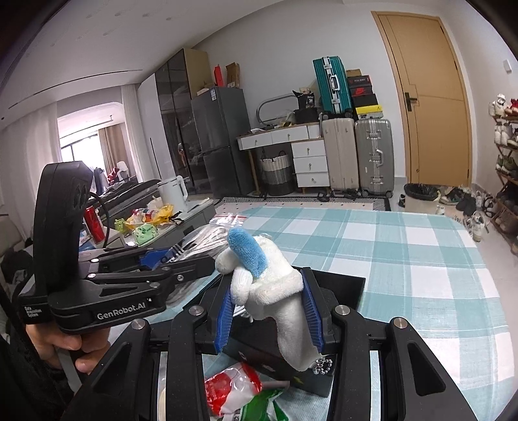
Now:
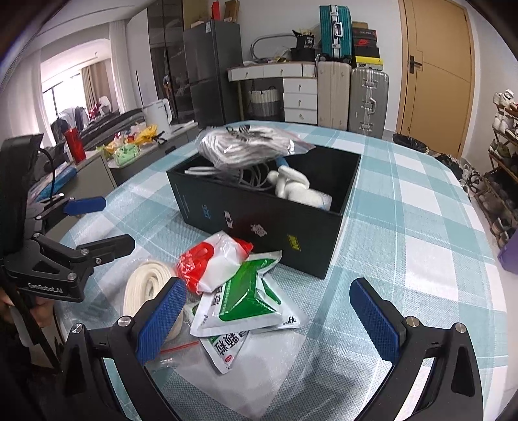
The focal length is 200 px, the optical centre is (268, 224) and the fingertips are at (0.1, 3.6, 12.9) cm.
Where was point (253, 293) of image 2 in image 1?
[265, 419]
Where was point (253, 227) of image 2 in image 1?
[263, 365]
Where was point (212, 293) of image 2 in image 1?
[232, 413]
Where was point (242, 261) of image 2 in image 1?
[255, 394]
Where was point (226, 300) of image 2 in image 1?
[243, 420]
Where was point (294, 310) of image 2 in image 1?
out of view
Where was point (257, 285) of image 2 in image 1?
[268, 410]
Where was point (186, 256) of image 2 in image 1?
[209, 384]
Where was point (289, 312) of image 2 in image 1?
out of view
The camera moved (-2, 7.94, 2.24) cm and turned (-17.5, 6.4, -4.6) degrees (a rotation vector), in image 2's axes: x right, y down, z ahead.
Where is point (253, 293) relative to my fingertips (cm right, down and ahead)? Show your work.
In image 1: (265, 419)
Lens distortion: too large to triangulate
Depth ≈ 12.7 cm
Right of the camera ≈ -1.0 cm
Down from the camera ≈ 4.6 cm
Offset = (right, down, depth) - fingertips = (-1.0, 4.6, 12.7) - (0.1, 3.6, 12.9) = (-1.1, 1.0, -0.2) cm
Between the fingers? yes
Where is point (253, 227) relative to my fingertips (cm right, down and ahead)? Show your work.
In image 1: (263, 365)
Lens distortion: too large to triangulate
Depth ≈ 16.7 cm
Right of the camera = (x - centre x) · depth / focal length = (253 - 268) · 16.7 / 200 = -1.3 cm
Down from the camera = (y - centre y) · depth / focal length = (227 - 224) · 16.7 / 200 = 0.3 cm
Offset = (right, down, depth) - fingertips = (-1.3, 0.3, 16.7) - (0.1, 3.6, 12.9) = (-1.4, -3.3, 3.8) cm
Between the fingers? no
